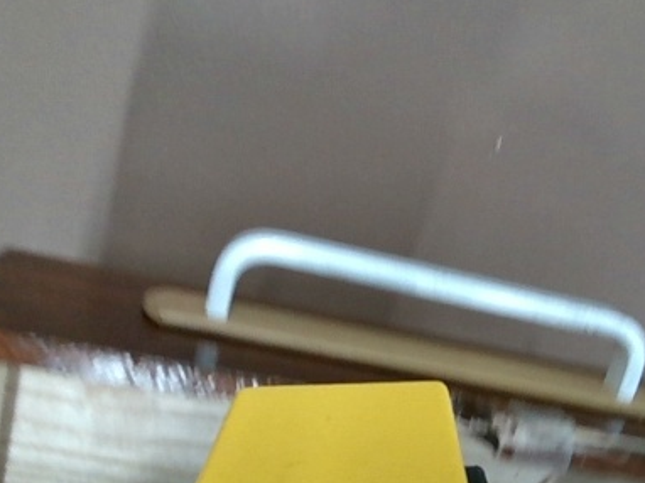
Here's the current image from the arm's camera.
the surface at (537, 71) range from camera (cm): 35.3
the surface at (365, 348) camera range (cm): 22.9
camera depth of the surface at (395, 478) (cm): 11.5
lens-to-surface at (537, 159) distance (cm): 36.7
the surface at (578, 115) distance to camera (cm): 36.1
